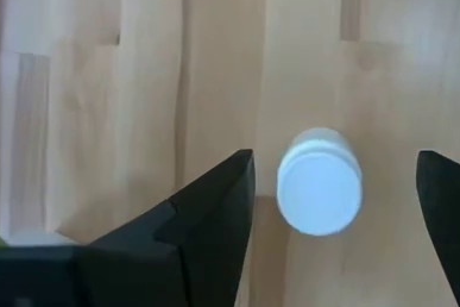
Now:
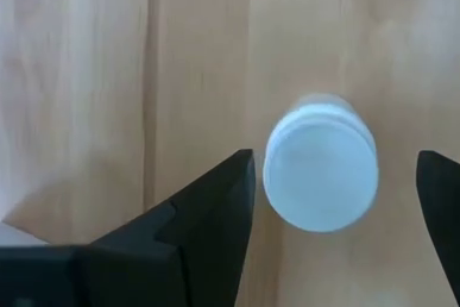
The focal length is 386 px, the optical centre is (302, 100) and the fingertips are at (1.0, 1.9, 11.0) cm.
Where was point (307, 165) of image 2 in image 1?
[309, 186]
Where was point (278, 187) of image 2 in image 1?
[289, 203]
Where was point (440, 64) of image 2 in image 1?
[415, 103]
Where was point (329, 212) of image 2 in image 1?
[325, 218]
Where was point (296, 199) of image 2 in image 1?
[302, 211]
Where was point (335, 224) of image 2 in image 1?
[330, 227]
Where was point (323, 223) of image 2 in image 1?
[321, 227]
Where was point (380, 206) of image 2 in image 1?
[368, 215]
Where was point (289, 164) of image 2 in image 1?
[296, 185]
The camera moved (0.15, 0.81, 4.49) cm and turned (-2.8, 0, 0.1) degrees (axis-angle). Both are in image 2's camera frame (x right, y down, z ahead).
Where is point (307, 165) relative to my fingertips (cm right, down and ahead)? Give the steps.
Same point in image 1: (309, 186)
Lens distortion: small
Corrected for the turn = (309, 186) rotated by (2.8, 0, -0.1) degrees = (309, 166)
Disparity in x = 309 − 307 = 2 px, too small to triangulate
Depth by eye ≈ 11.8 cm
Right of the camera = (x − centre x) × depth ÷ focal length = (307 − 302) × 11.8 ÷ 386 = 0.2 cm
Down from the camera = (y − centre y) × depth ÷ focal length = (165 − 100) × 11.8 ÷ 386 = 2.0 cm
From the fingertips = (right, down, depth) − fingertips = (0.2, 2.0, 11.8) − (1.0, 1.9, 11.0) = (-0.8, 0.1, 0.8) cm
Between the fingers? maybe
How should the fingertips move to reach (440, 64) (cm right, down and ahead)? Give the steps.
Same point in image 1: (415, 103)
Lens distortion: small
Corrected for the turn = (415, 103) rotated by (2.8, 0, -0.1) degrees = (415, 84)
Disparity in x = 415 − 440 = -25 px
Pixels from centre = 415 − 302 = 113 px
Depth = (focal length × move right − pixels from centre × move ahead) ÷ disparity = (386 × 0.15 − 113 × 4.49) ÷ (-25) = (57.9 − 507.37) ÷ (-25) = -449.47 ÷ (-25) = 18.0 cm
Right of the camera = (x − centre x) × depth ÷ focal length = (440 − 302) × 18.0 ÷ 386 = 6.4 cm
Down from the camera = (y − centre y) × depth ÷ focal length = (64 − 100) × 18.0 ÷ 386 = -1.7 cm
From the fingertips = (right, down, depth) − fingertips = (6.4, -1.7, 18.0) − (1.0, 1.9, 11.0) = (5.4, -3.6, 7.0) cm
Between the fingers? no
